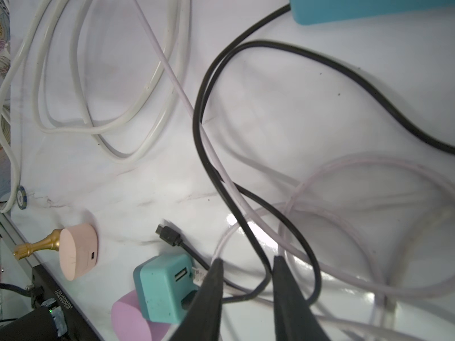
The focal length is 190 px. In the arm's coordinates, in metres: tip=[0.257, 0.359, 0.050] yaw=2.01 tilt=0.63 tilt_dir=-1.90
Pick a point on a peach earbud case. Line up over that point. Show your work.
Peach earbud case: at (78, 251)
Spot straight below the gripper: (260, 255)
Error right in the image ~ -0.218 m
Error up in the image ~ -0.047 m (as if seen from straight overhead; perspective puts the point's pixel above the landing spot)
Image right, in the arm's axes = (cos(yaw), sin(yaw)) = (cos(2.01), sin(2.01)) = (-0.425, 0.905)
Image up, in the arm's axes = (-sin(yaw), cos(yaw)) = (-0.905, -0.425)
Move = error right * image right + error up * image up = -0.218 * (-0.425, 0.905) + (-0.047) * (-0.905, -0.425) = (0.135, -0.177) m
Target = tip + move = (0.257, 0.359) + (0.135, -0.177) = (0.392, 0.182) m
Distance to move = sqrt(0.135**2 + (-0.177)**2) = 0.223 m
Lined up to begin with (within 0.02 m)? 0.223 >= 0.02, so no
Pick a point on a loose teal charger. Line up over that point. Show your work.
Loose teal charger: at (162, 284)
Spot straight below the gripper: (260, 255)
Error right in the image ~ -0.074 m
Error up in the image ~ -0.036 m
Image right, in the arm's axes = (cos(yaw), sin(yaw)) = (cos(2.01), sin(2.01)) = (-0.425, 0.905)
Image up, in the arm's axes = (-sin(yaw), cos(yaw)) = (-0.905, -0.425)
Move = error right * image right + error up * image up = -0.074 * (-0.425, 0.905) + (-0.036) * (-0.905, -0.425) = (0.064, -0.052) m
Target = tip + move = (0.257, 0.359) + (0.064, -0.052) = (0.321, 0.307) m
Distance to move = sqrt(0.064**2 + (-0.052)**2) = 0.082 m
Lined up to begin with (within 0.02 m)? 0.082 >= 0.02, so no
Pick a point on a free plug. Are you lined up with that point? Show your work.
Free plug: at (168, 236)
Spot straight below the gripper: (260, 255)
Error right in the image ~ -0.090 m
Error up in the image ~ -0.011 m (as if seen from straight overhead; perspective puts the point's pixel above the landing spot)
Image right, in the arm's axes = (cos(yaw), sin(yaw)) = (cos(2.01), sin(2.01)) = (-0.425, 0.905)
Image up, in the arm's axes = (-sin(yaw), cos(yaw)) = (-0.905, -0.425)
Move = error right * image right + error up * image up = -0.090 * (-0.425, 0.905) + (-0.011) * (-0.905, -0.425) = (0.048, -0.077) m
Target = tip + move = (0.257, 0.359) + (0.048, -0.077) = (0.305, 0.282) m
Distance to move = sqrt(0.048**2 + (-0.077)**2) = 0.091 m
Lined up (within 0.02 m)? 0.091 >= 0.02, so no
